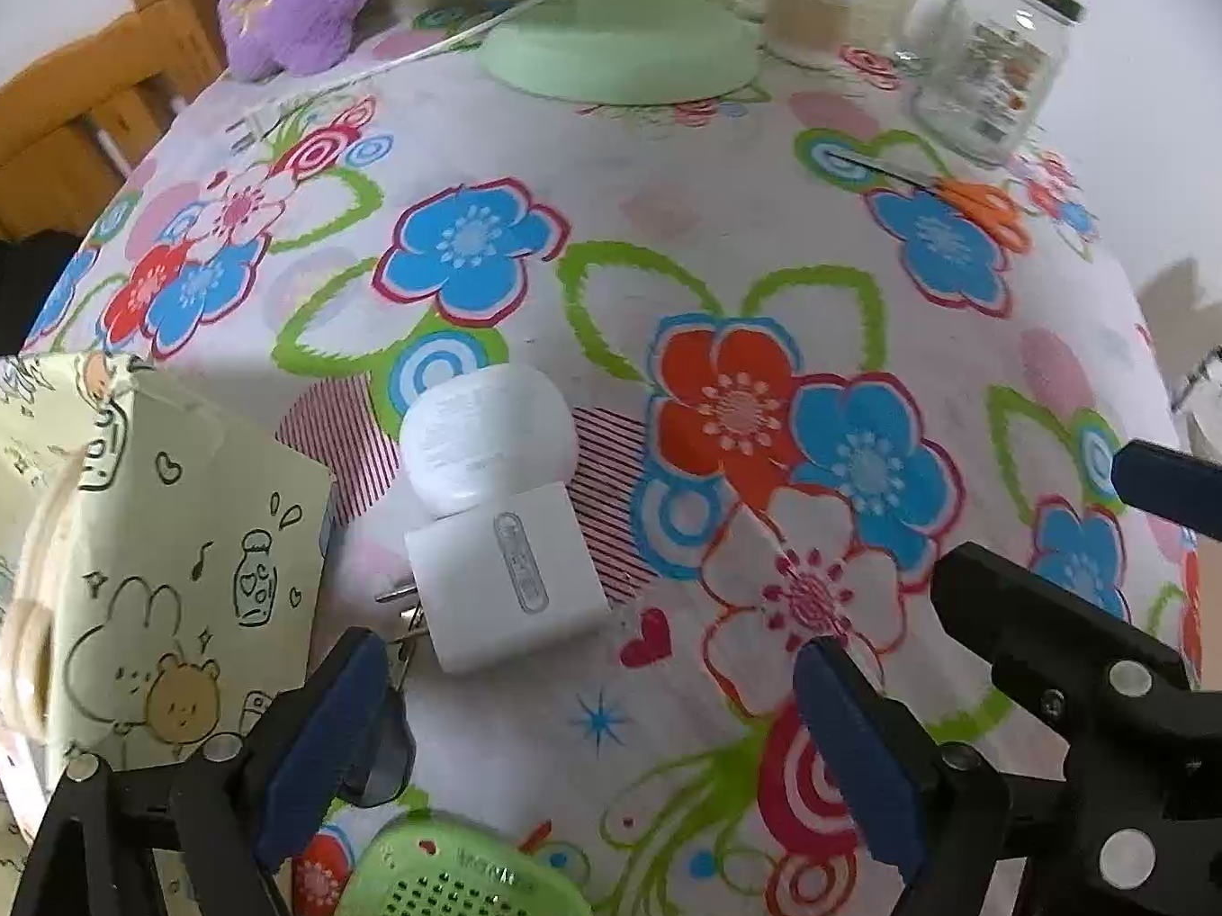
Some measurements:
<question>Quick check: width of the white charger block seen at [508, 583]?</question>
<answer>Probably around 4.4 cm.</answer>
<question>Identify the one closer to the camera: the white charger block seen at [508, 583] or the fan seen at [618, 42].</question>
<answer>The white charger block sits closer.</answer>
